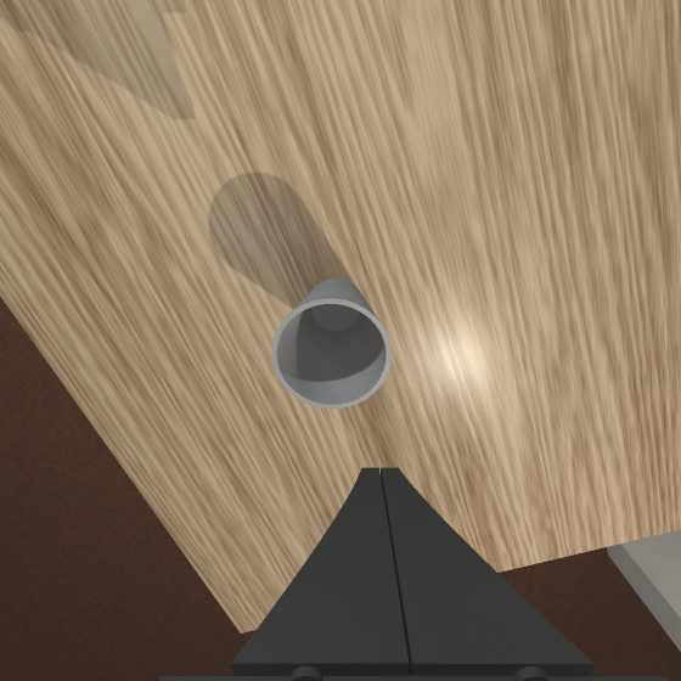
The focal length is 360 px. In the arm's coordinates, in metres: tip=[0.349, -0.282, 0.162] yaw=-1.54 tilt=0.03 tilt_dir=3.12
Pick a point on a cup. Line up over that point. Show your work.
Cup: pixel (332, 348)
Where the gripper would land: (358, 308)
Error right in the image ≈ -0.023 m
Error up in the image ≈ -0.024 m
Image right, in the arm's axes = (cos(yaw), sin(yaw)) = (cos(-1.54), sin(-1.54)) = (0.031, -1.000)
Image up, in the arm's axes = (-sin(yaw), cos(yaw)) = (1.000, 0.031)
Move = error right × image right + error up × image up = -0.023 × (0.031, -1.000) + (-0.024) × (1.000, 0.031) = (-0.025, 0.022) m
Target = tip + move = (0.349, -0.282) + (-0.025, 0.022) = (0.324, -0.260) m
Length of the move = √((-0.025)² + 0.022²) = 0.033 m
Lined up already (within 0.02 m)? 0.033 ≥ 0.02, so no
